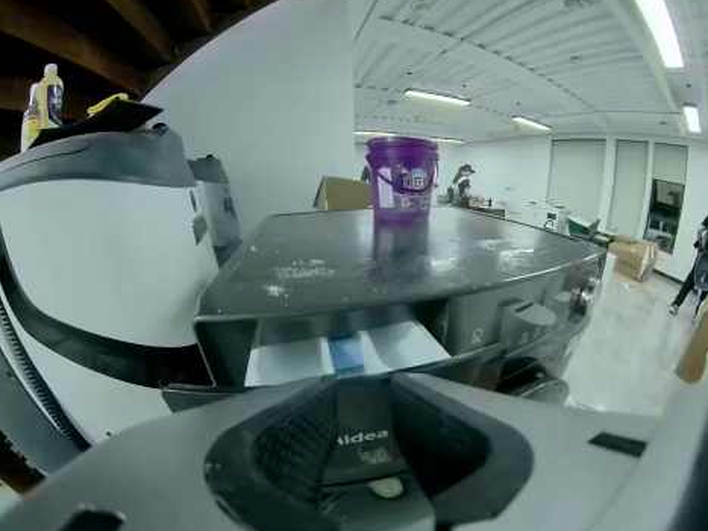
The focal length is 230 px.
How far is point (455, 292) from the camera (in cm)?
19.2
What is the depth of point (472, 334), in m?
0.207
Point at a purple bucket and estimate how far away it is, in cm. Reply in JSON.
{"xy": [402, 164], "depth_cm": 46.1}
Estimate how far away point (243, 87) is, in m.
1.135
